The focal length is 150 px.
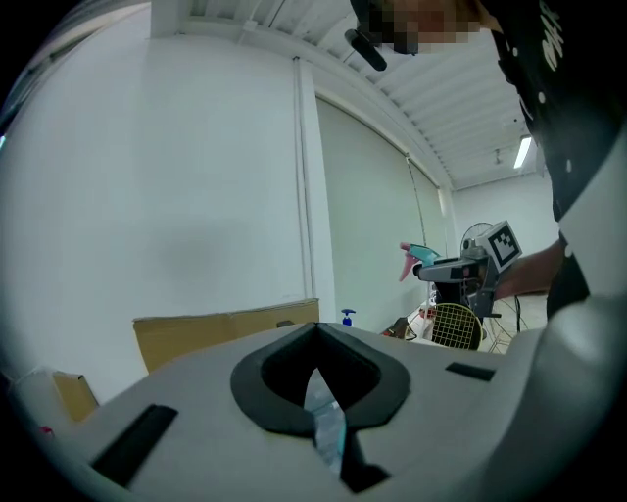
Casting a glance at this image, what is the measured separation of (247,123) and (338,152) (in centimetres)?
74.5

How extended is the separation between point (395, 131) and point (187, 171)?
2328 mm

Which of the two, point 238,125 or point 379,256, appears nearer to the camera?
point 238,125

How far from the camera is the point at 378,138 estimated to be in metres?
1.461

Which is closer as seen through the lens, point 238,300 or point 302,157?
point 238,300

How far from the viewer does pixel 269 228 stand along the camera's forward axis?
1.724 ft

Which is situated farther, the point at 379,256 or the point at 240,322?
the point at 379,256

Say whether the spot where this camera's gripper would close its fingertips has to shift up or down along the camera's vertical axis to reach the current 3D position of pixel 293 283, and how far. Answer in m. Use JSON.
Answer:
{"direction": "down", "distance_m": 0.080}

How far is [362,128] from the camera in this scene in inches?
50.97

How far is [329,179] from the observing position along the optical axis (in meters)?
0.947

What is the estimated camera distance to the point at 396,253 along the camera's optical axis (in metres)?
1.350

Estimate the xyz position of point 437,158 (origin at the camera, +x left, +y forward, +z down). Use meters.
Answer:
(-2.581, 2.282, -1.909)

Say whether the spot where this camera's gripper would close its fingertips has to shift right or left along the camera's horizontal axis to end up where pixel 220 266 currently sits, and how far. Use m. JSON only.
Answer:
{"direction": "left", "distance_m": 0.310}

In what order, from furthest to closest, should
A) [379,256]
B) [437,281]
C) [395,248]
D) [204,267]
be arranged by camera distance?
[395,248], [379,256], [204,267], [437,281]

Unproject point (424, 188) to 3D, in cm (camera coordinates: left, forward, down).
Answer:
(-198.8, 220.3, -109.0)

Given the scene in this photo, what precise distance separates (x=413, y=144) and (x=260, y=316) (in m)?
2.926

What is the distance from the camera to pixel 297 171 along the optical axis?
60.7 cm

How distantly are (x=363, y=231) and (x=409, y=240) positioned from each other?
89.0 cm

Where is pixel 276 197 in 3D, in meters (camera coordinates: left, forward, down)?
(0.147, 0.549, -0.201)

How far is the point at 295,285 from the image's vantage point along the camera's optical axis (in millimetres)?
553

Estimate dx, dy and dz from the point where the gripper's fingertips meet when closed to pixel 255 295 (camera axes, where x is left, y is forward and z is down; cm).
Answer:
(21.2, 36.5, 10.7)

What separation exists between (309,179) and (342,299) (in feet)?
2.392

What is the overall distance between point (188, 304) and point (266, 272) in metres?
0.280

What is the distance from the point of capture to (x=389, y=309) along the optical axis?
4.025 ft

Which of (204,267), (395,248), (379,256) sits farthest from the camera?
(395,248)

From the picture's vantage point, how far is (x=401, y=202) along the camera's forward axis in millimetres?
1530

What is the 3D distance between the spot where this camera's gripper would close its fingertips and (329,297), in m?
0.520
